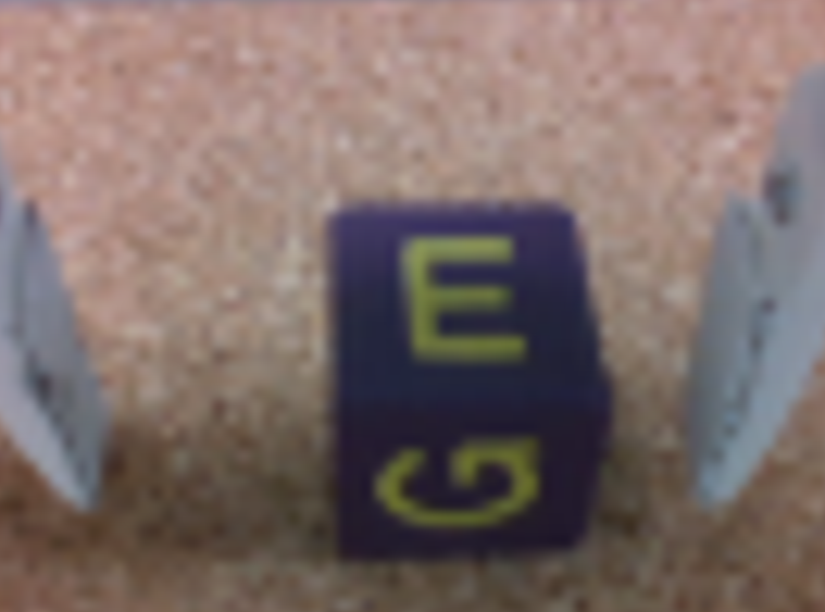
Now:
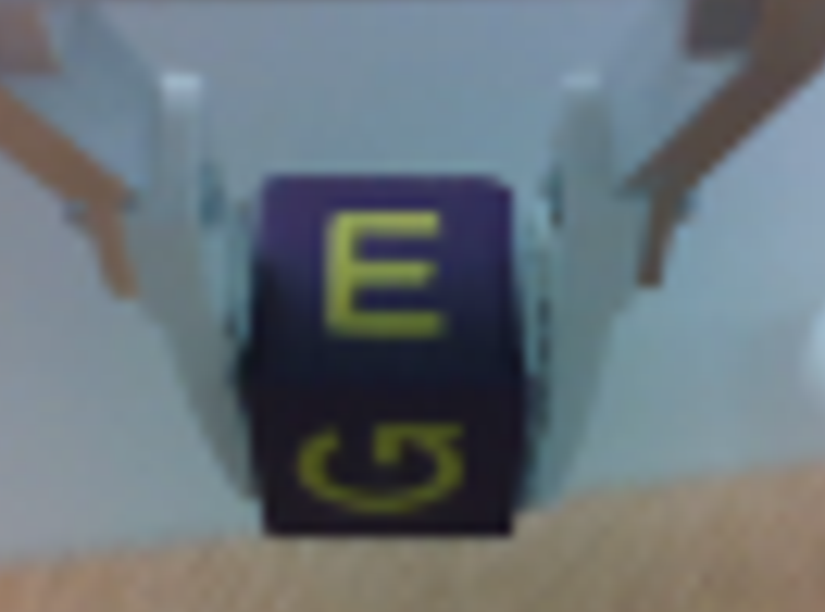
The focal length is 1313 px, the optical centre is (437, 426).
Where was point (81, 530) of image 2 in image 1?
out of view
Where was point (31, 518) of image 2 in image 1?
out of view
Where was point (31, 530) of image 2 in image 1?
out of view
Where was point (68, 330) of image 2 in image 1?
out of view
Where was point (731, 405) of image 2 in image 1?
out of view
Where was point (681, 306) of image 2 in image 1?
out of view
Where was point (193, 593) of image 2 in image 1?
out of view
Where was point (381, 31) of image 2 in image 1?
out of view
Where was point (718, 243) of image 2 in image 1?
out of view
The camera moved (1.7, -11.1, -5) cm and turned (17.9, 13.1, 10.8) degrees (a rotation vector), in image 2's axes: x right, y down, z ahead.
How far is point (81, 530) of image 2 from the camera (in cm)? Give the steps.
Match in image 1: out of view, so can't triangulate
Depth by eye ≈ 41.5 cm
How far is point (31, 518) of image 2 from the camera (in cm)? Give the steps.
Match in image 1: out of view, so can't triangulate
Depth by eye ≈ 41.2 cm
